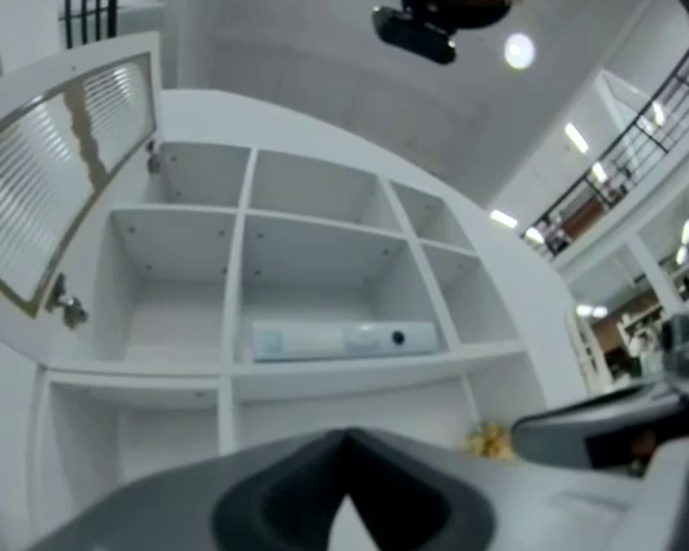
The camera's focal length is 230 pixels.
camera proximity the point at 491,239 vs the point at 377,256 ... the point at 377,256
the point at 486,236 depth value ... 1589 mm
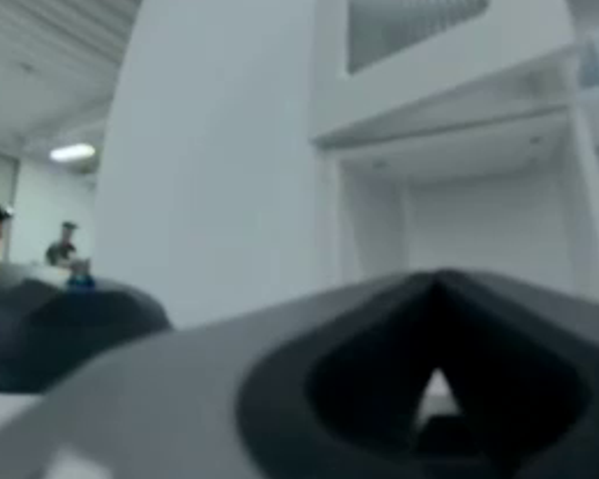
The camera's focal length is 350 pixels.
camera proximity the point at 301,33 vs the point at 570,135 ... the point at 570,135
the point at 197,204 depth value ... 888 mm
